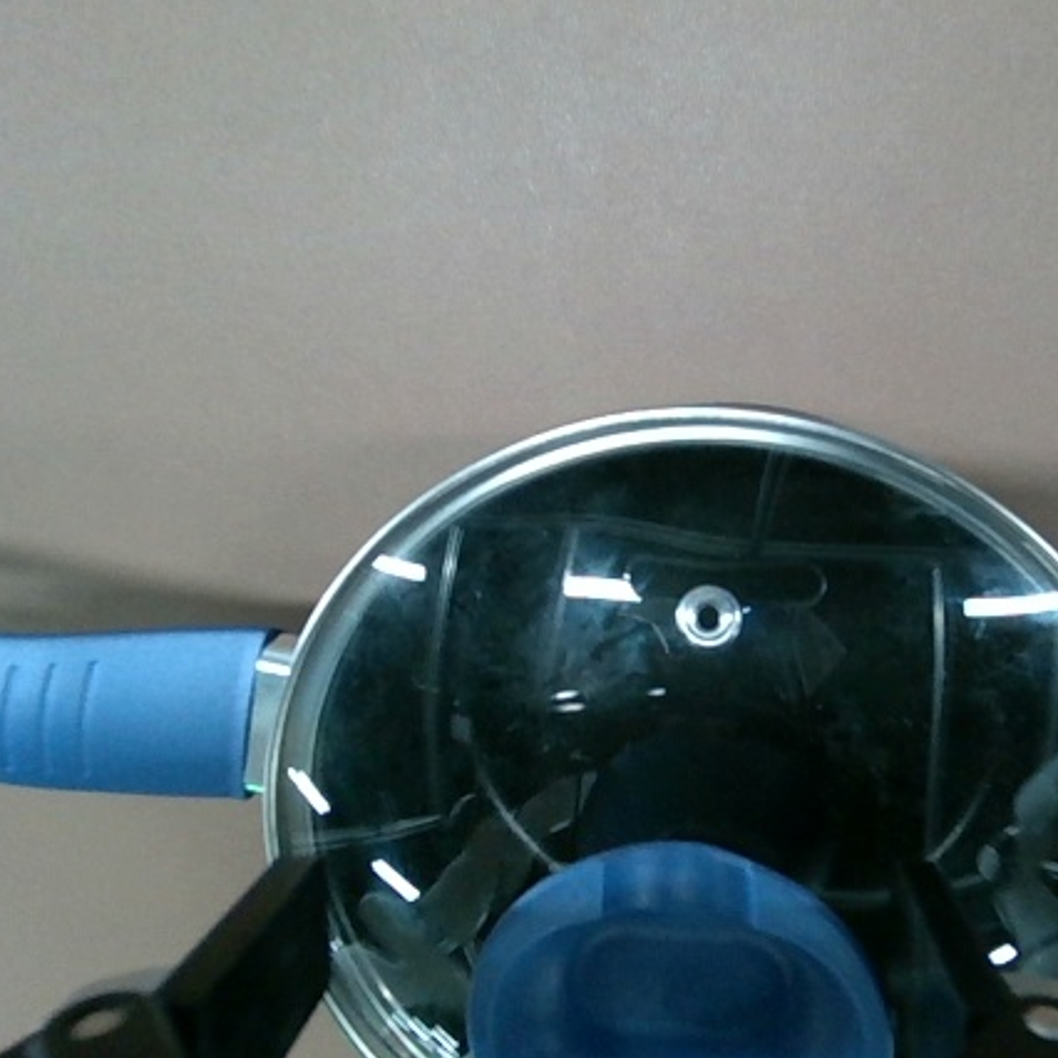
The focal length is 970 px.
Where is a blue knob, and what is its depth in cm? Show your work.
Position in the image: (681, 987)
Edges: (475, 971), (870, 971)
Size in pixels = 870 − 475 = 395 px
Real size ≈ 5.6 cm
Depth = focal length × real size ÷ size in pixels = 970 × 5.6 ÷ 395 = 13.8 cm
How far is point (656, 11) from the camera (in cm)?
23.0
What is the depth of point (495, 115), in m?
0.24
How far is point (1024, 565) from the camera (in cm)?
16.8
